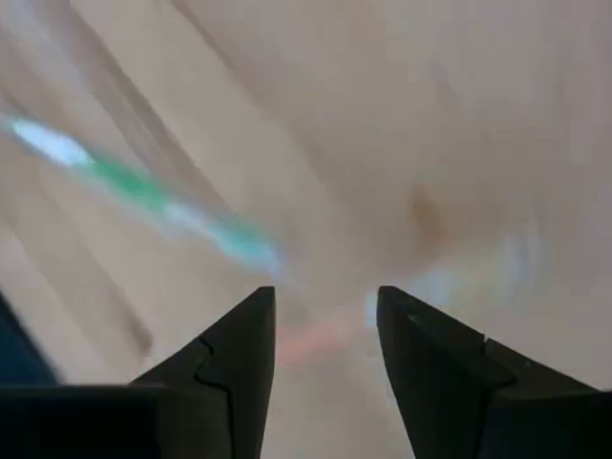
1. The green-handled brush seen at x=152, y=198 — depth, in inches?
around 8.6 inches
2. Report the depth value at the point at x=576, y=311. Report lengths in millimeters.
around 162 millimeters
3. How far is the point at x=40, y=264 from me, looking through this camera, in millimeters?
around 264 millimeters
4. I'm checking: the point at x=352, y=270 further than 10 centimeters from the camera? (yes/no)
yes
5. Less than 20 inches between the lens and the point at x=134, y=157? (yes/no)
yes
